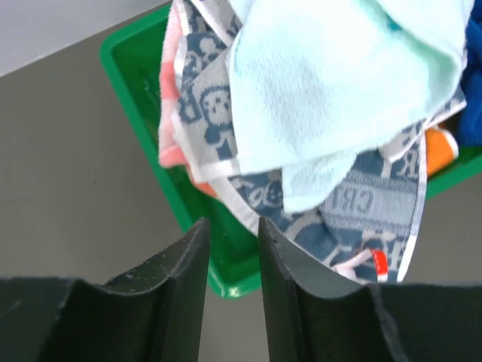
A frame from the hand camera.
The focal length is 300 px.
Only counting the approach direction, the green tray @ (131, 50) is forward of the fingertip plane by 18.2 cm.
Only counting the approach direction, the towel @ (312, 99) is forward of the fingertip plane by 7.6 cm.
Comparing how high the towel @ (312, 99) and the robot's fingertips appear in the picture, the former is higher.
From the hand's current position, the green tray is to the left.
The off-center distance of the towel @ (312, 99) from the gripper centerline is 4.8 cm to the right.
